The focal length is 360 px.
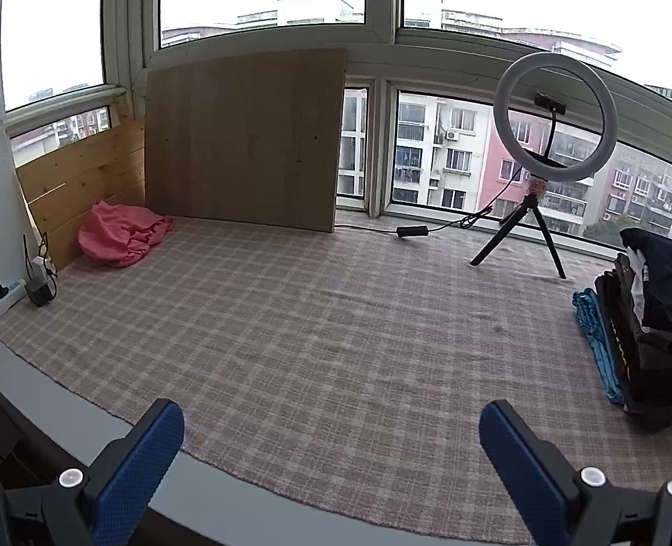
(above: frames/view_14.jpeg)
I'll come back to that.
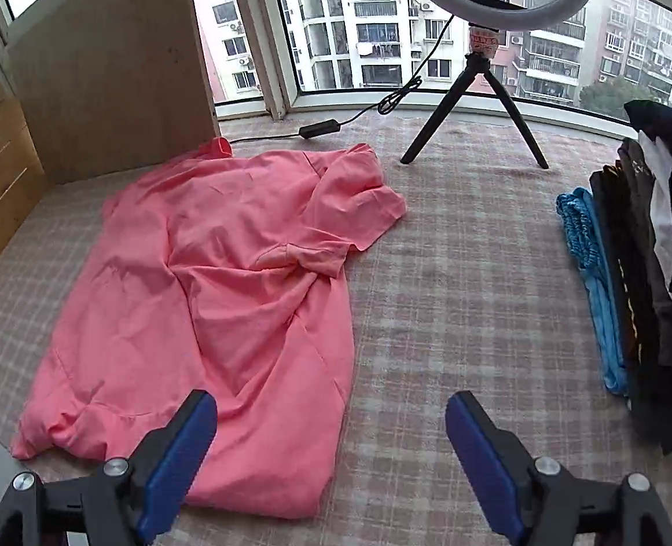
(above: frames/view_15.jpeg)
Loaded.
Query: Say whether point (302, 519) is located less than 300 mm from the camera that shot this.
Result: yes
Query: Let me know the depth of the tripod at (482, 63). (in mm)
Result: 366 mm
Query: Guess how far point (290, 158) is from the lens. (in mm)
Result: 475 mm
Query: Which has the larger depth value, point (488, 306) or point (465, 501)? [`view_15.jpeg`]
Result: point (488, 306)
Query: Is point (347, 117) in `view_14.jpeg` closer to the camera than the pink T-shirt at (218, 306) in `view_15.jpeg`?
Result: no
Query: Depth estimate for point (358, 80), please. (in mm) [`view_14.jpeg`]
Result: 703 mm
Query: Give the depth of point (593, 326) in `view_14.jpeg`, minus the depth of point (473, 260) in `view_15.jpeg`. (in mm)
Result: 133 mm
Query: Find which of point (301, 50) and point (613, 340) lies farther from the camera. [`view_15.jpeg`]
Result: point (301, 50)
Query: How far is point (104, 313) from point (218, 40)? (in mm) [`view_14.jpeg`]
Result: 679 mm
